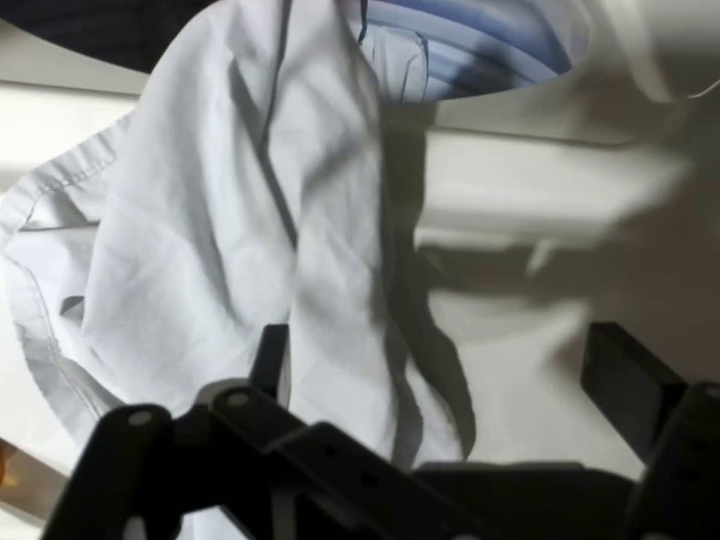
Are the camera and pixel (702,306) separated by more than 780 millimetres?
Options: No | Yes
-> No
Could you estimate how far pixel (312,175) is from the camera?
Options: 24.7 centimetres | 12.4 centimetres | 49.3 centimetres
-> 24.7 centimetres
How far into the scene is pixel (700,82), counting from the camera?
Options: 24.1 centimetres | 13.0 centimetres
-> 24.1 centimetres
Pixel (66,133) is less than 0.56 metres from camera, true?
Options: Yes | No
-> Yes
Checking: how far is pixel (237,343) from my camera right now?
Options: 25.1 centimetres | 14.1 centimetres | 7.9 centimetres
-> 25.1 centimetres
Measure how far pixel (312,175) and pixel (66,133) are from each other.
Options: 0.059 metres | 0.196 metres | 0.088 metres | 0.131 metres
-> 0.131 metres
